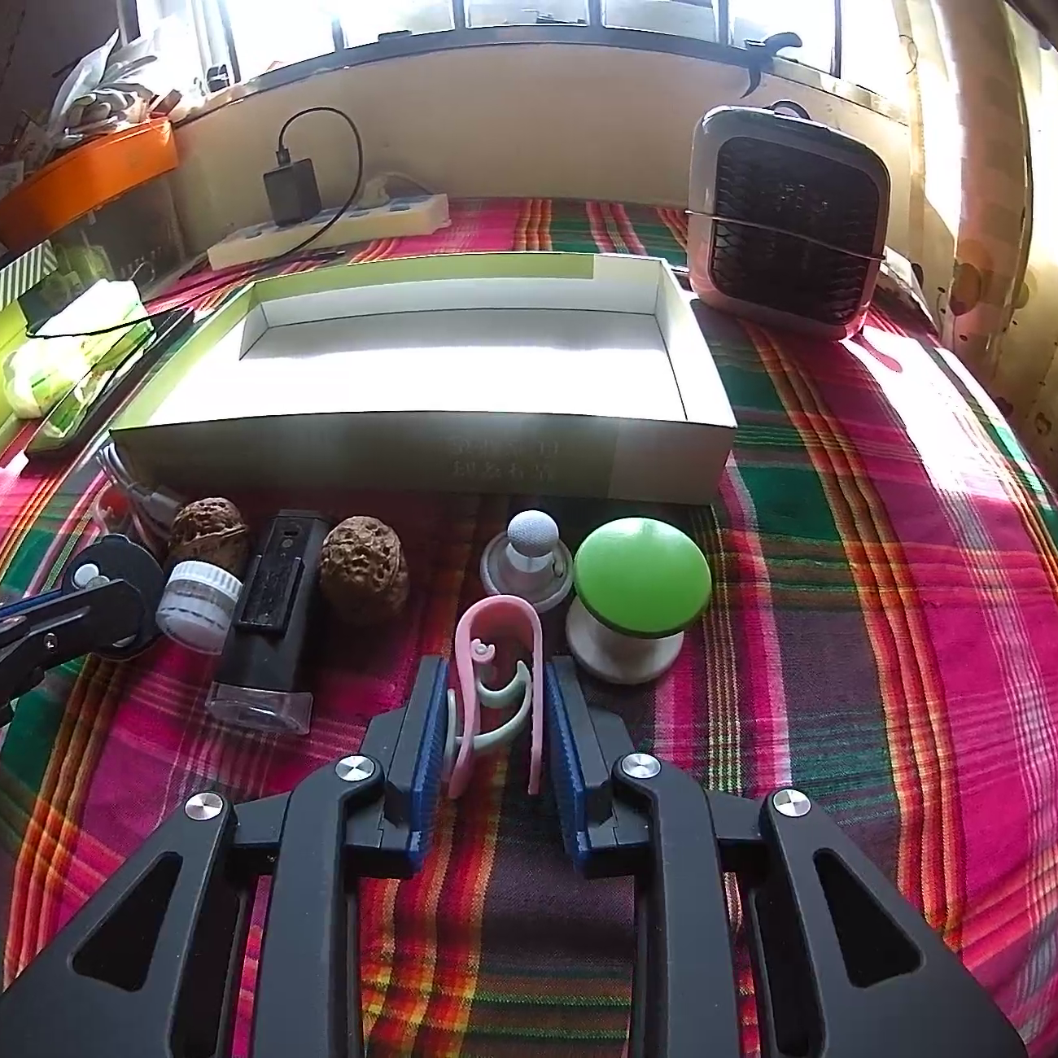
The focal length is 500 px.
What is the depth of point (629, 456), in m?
0.150
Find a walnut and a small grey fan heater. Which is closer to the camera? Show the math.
Walnut: pixel (360, 563), depth: about 13.1 cm
Small grey fan heater: pixel (785, 196), depth: about 18.1 cm
Comparison: 13.1 < 18.1
Closer: walnut
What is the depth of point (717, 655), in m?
0.130
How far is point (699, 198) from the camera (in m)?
0.212
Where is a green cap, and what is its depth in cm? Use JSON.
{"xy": [640, 574], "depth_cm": 11.3}
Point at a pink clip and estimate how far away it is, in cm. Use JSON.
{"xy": [500, 615], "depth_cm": 12.4}
